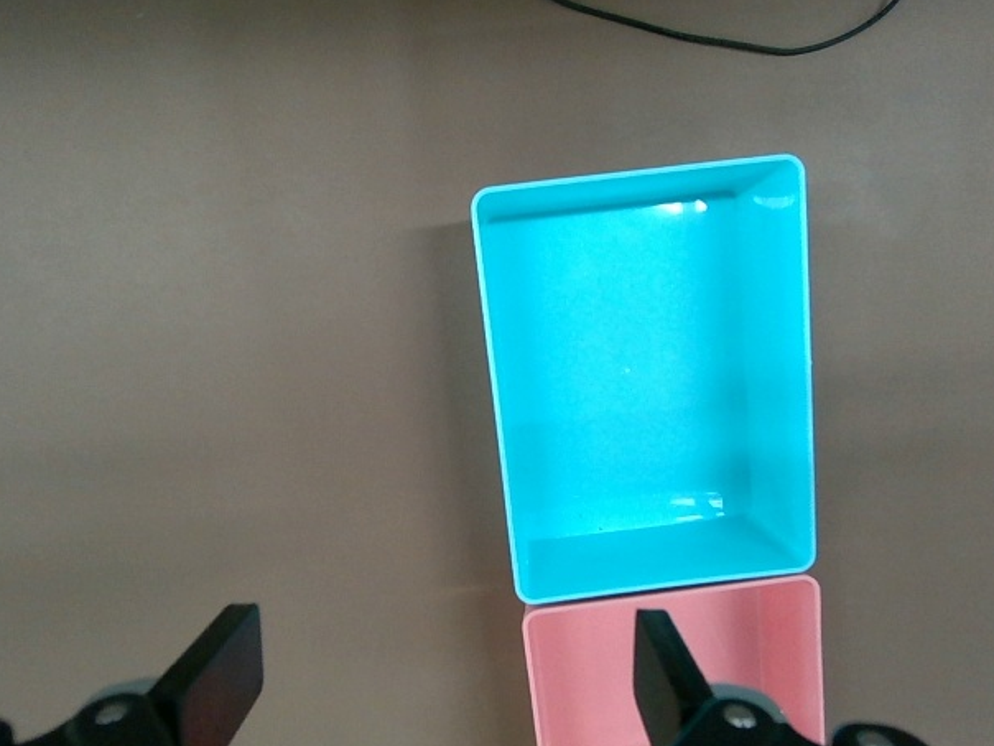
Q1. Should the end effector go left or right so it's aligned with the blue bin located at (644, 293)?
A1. Right.

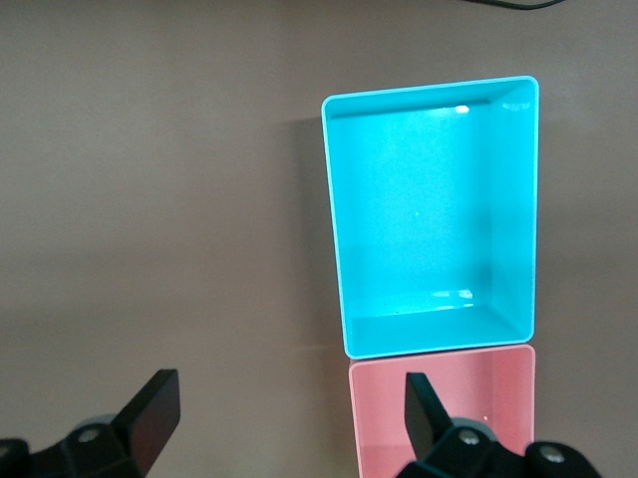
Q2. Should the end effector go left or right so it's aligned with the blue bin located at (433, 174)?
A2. Right.

